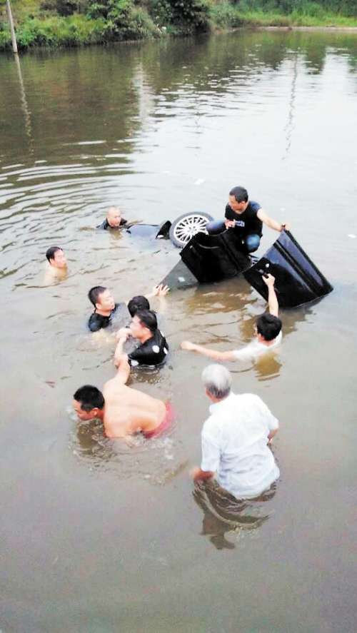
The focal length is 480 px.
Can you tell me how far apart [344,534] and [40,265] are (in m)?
6.23

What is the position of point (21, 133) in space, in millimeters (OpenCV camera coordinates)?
(-4823, -5625, 14742)

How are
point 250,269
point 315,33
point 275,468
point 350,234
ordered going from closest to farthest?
point 275,468, point 250,269, point 350,234, point 315,33

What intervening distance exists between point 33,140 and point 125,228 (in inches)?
276

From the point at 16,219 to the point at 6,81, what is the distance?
55.4ft

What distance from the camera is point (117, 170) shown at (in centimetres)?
1207

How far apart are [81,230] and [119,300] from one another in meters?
2.84

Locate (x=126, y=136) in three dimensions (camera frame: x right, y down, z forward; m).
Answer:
(-1.59, -5.46, 14.55)

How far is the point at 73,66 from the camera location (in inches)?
1093

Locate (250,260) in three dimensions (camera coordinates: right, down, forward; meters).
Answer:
(1.10, -0.86, 7.28)

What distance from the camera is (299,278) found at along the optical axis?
6328 millimetres

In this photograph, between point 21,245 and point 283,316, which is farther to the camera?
point 21,245

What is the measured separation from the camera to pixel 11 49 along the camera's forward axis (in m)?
34.8

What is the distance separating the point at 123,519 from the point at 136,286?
4.15 m

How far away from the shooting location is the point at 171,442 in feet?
15.0

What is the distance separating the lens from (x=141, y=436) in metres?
4.54

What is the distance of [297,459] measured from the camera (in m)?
4.32

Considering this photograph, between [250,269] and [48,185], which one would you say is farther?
[48,185]

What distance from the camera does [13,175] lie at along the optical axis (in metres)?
11.7

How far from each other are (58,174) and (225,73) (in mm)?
16982

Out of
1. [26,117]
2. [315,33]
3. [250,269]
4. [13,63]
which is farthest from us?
[315,33]

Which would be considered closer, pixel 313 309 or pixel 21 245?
pixel 313 309

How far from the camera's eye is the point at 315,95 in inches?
756
